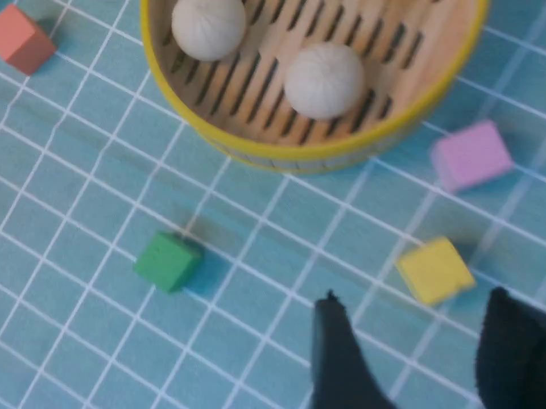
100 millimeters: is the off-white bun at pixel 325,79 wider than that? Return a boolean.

False

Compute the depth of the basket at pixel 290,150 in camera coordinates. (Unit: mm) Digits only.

327

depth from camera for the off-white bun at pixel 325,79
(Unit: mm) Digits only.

324

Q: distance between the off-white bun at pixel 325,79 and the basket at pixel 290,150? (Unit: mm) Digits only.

49

